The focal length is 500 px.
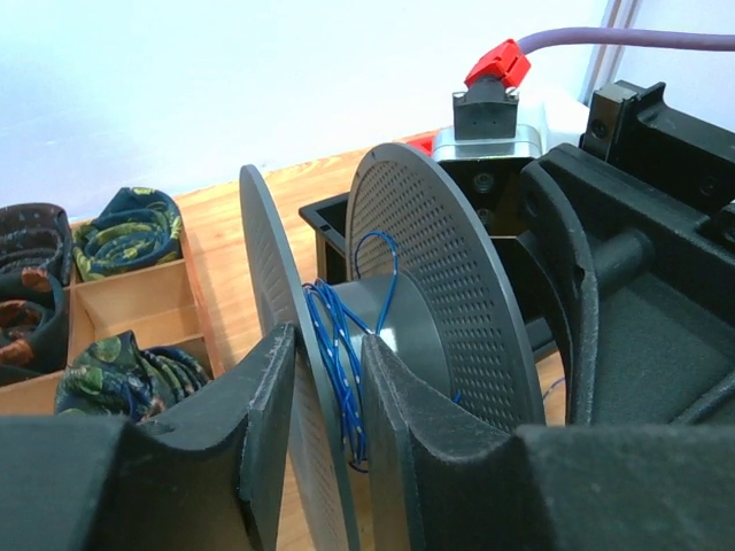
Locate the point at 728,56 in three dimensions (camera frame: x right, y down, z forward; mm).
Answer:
(436, -265, 631)

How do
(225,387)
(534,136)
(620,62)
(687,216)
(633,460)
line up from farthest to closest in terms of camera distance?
(620,62)
(534,136)
(687,216)
(225,387)
(633,460)

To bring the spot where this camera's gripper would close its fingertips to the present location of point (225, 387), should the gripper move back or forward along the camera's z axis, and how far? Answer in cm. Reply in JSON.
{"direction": "back", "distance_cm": 5.3}

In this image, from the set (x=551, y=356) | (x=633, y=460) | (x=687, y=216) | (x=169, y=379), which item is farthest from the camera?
(x=551, y=356)

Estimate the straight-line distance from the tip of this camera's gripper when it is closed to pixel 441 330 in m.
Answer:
0.049

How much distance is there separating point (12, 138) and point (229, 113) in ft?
0.675

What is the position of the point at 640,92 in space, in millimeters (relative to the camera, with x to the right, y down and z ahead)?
(73, -49, 137)

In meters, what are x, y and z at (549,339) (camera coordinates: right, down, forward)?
(0.119, 0.042, 0.336)

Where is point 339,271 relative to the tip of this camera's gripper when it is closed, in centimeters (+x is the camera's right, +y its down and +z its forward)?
(-1.0, -2.3, 22.8)

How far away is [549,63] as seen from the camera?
72.0 centimetres

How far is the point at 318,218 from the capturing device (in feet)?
1.205

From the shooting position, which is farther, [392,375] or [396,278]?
[396,278]

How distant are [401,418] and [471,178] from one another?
5.32 inches

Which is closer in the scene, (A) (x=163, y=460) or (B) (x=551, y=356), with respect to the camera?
(A) (x=163, y=460)

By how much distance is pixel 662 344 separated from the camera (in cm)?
12.2

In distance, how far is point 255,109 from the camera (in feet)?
1.755

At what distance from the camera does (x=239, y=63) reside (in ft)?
1.636

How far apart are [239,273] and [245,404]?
36.5 cm

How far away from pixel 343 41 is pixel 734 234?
1.654 feet

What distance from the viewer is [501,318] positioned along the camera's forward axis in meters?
0.153

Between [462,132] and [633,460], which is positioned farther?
[462,132]

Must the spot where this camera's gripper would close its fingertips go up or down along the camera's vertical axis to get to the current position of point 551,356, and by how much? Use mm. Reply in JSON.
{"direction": "down", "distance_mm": 40}

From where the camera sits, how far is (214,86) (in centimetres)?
49.8

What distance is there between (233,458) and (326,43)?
1.800ft

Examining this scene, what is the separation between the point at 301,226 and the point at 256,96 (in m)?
0.156

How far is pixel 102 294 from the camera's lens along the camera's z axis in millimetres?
360

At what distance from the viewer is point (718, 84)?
25.57 inches
